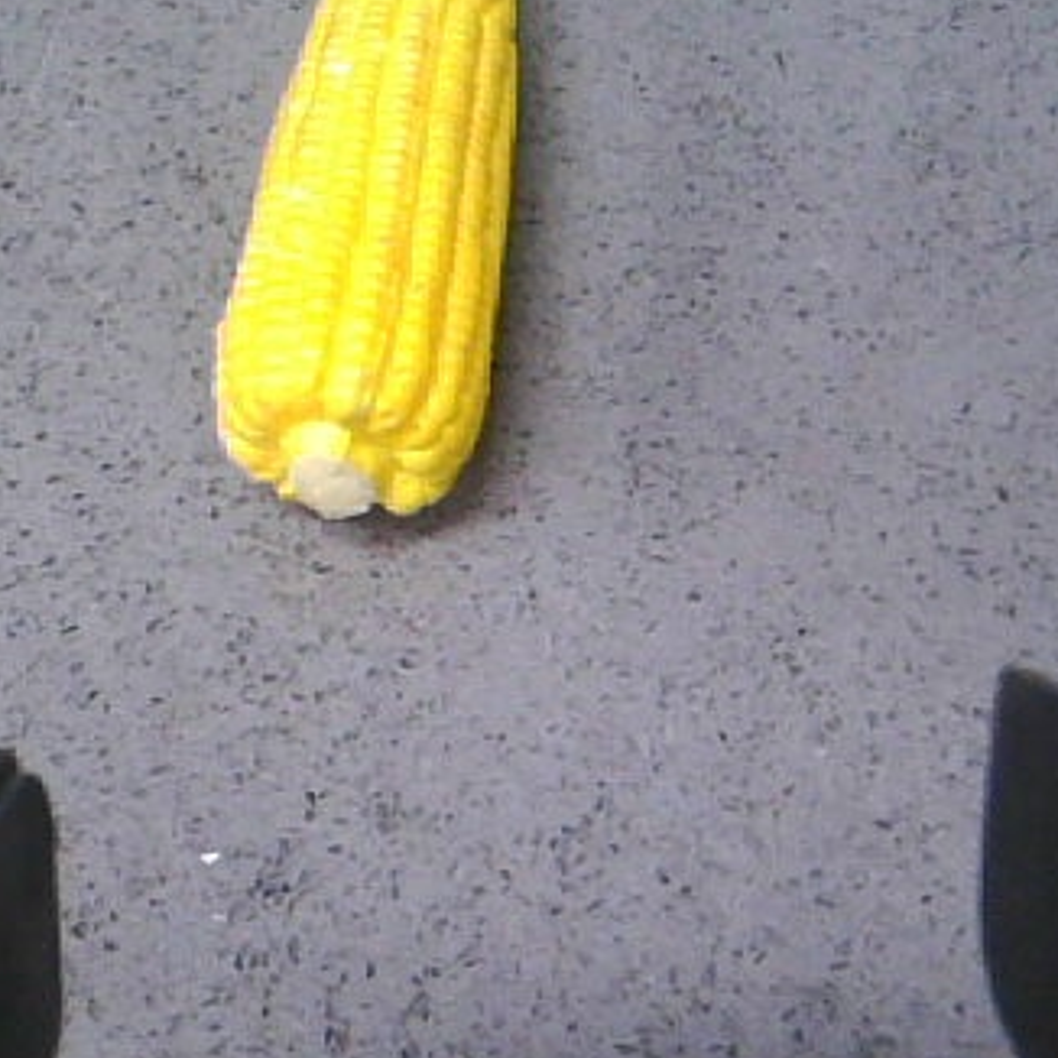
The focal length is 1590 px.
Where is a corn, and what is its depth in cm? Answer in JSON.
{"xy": [355, 342], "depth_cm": 27.9}
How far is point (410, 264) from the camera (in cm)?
29.3
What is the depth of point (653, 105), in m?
0.377
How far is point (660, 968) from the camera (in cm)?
26.0
